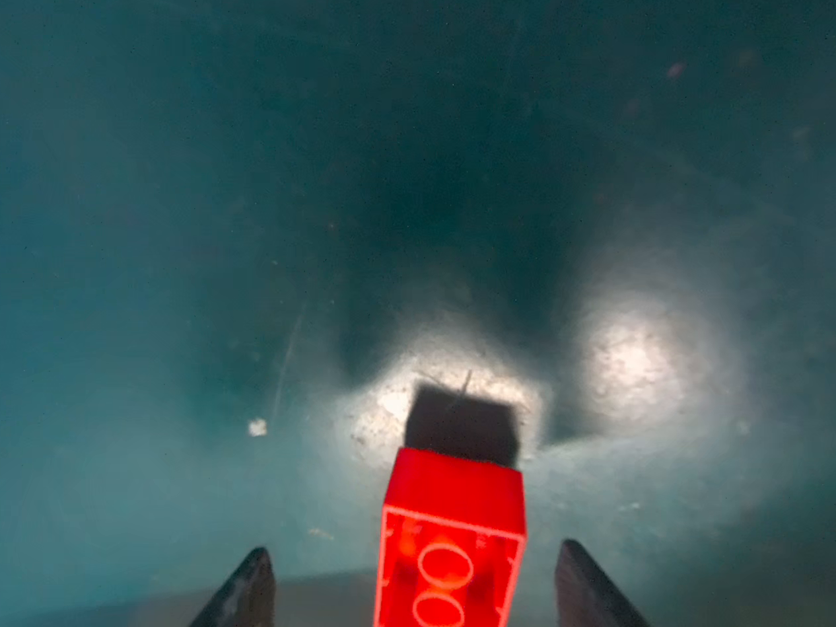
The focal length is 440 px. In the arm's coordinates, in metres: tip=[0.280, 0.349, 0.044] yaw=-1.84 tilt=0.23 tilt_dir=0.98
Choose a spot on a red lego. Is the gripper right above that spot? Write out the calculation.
Red lego: pixel (452, 521)
Spot straight below the gripper: (409, 531)
Error right in the image ≈ 0.010 m
Error up in the image ≈ 0.008 m
Image right, in the arm's axes = (cos(yaw), sin(yaw)) = (cos(-1.84), sin(-1.84)) = (-0.266, -0.964)
Image up, in the arm's axes = (-sin(yaw), cos(yaw)) = (0.964, -0.266)
Move = error right · image right + error up · image up = 0.010 · (-0.266, -0.964) + 0.008 · (0.964, -0.266) = (0.005, -0.012) m
Target = tip + move = (0.280, 0.349) + (0.005, -0.012) = (0.285, 0.337) m
Length of the move = √(0.005² + (-0.012)²) = 0.013 m
Lined up (within 0.02 m)? 0.013 < 0.02, so yes
